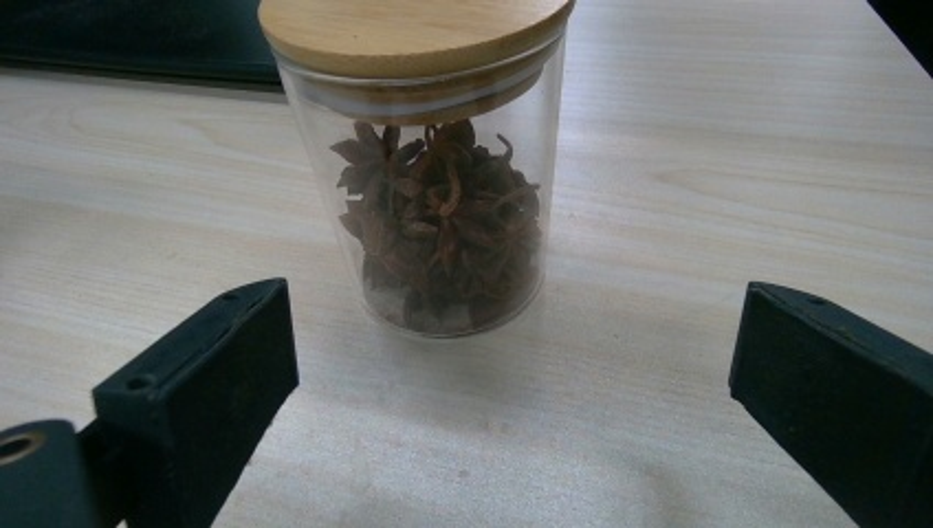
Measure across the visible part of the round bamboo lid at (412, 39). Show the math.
Actual size ≈ 5.3 cm
Edge pixels: (269, 39), (549, 39)
Apparent size = 549 - 269 = 280 px
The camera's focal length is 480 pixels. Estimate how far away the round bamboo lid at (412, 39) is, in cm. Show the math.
Distance from the camera = focal length × actual size / apparent size = 480 × 5.3 / 280 = 9.1 cm
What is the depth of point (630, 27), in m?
0.292
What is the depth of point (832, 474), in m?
0.071
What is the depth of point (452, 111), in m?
0.091
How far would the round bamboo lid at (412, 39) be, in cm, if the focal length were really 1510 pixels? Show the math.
Distance from the camera = focal length × actual size / apparent size = 1510 × 5.3 / 280 = 28.6 cm
